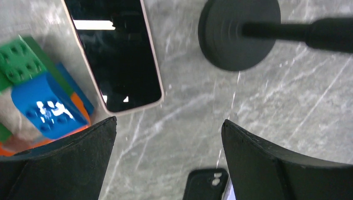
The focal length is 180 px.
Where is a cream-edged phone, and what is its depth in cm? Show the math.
Location: (116, 54)
Opposite edges: (84, 59), (152, 42)
Size in pixels = √((152 - 84)² + (59 - 42)²) = 70 px
Real size ≈ 7.6 cm
Distance from the camera = focal length × real size / size in pixels = 180 × 7.6 / 70 = 19.5 cm
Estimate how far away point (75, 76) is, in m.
0.20
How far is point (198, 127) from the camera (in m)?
0.28
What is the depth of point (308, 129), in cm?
34.5
